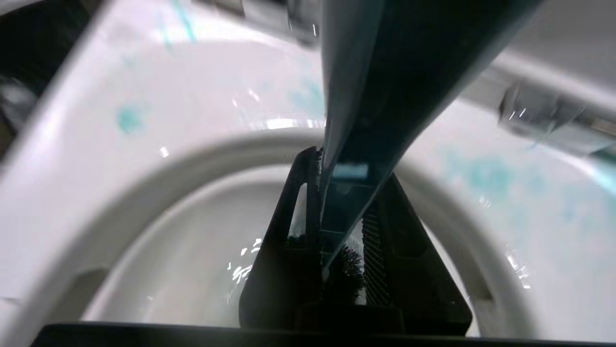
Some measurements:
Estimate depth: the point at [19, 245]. Somewhere near 0.159m.
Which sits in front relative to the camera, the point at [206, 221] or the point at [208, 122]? I'd say the point at [208, 122].
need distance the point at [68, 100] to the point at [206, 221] 0.119m or so.
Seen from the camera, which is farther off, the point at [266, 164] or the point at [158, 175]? The farther one is the point at [266, 164].
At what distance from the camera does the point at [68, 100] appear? Roughly 0.177m from the viewpoint.
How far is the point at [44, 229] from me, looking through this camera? Depth: 0.162m.
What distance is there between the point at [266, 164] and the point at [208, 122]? approx 0.050m
